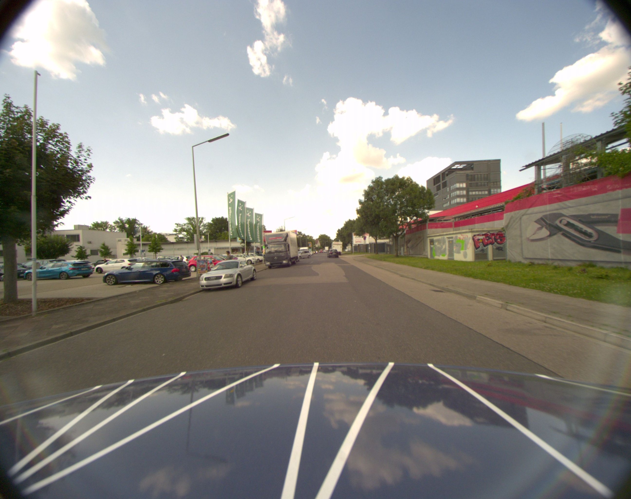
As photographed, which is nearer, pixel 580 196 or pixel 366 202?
pixel 580 196

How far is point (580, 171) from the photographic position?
34.0ft

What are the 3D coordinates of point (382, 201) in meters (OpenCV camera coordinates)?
(7.84, -6.02, 26.49)

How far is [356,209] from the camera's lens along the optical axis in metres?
30.0

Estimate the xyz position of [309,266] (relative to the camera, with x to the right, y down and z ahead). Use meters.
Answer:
(-0.75, 1.44, 22.37)

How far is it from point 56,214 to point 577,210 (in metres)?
22.3

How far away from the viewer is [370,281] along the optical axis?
12093mm

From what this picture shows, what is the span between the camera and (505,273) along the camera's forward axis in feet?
36.7

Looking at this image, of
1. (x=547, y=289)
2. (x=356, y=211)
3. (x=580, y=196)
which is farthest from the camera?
(x=356, y=211)

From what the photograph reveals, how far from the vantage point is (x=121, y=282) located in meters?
12.5

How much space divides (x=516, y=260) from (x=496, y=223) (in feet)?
23.9

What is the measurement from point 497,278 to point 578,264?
176 inches

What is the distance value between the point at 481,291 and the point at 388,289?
11.1 ft

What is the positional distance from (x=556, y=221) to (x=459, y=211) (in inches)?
1424

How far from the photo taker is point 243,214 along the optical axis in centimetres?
2313

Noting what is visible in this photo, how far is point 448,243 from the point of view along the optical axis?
21.9 metres

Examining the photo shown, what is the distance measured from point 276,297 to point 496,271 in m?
12.5

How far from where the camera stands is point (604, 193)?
31.2 ft

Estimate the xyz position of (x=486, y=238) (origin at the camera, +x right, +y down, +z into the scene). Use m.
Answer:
(13.92, -1.07, 18.21)

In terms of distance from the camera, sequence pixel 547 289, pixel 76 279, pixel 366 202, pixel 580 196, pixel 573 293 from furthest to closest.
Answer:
pixel 366 202 > pixel 76 279 > pixel 580 196 > pixel 547 289 > pixel 573 293

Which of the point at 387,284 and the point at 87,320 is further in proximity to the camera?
the point at 387,284

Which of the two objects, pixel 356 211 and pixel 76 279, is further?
pixel 356 211

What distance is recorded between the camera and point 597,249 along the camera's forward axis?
9830 millimetres
